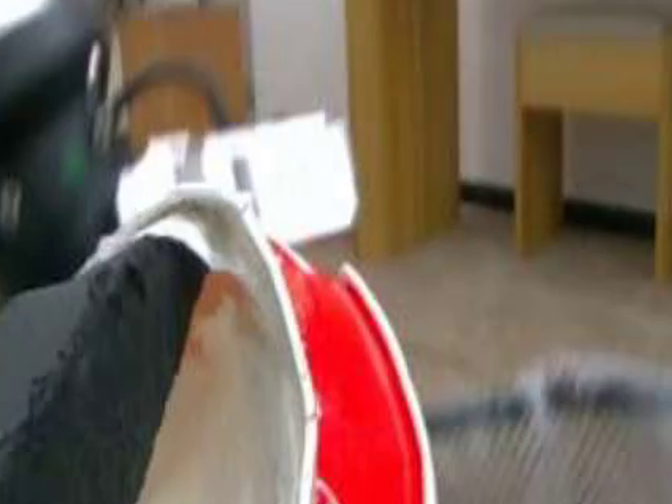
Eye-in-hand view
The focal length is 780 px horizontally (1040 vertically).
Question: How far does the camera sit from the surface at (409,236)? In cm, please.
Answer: approx. 197.9 centimetres

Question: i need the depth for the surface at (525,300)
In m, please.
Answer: approx. 1.557 metres

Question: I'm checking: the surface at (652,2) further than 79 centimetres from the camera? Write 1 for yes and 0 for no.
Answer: 1

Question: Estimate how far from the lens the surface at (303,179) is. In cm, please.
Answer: approx. 27.3 centimetres

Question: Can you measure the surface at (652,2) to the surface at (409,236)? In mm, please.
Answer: approx. 736 millimetres

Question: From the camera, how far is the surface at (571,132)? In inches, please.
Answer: approx. 76.6 inches

